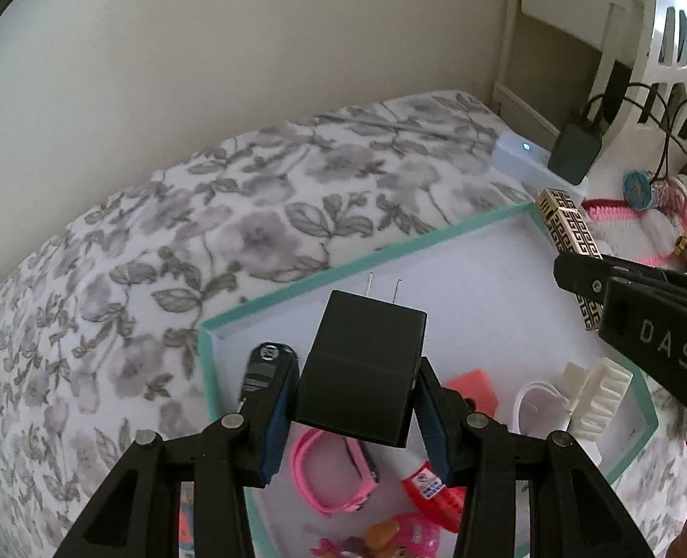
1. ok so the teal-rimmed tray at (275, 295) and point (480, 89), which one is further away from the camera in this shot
point (480, 89)
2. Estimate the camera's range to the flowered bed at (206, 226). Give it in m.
roughly 0.279 m
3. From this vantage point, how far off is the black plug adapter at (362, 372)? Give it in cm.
roughly 9.5 cm
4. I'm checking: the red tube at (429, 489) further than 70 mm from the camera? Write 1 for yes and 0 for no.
1
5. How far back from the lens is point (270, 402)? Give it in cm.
roughly 8.3 cm
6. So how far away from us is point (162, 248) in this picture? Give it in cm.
roughly 25.5 cm
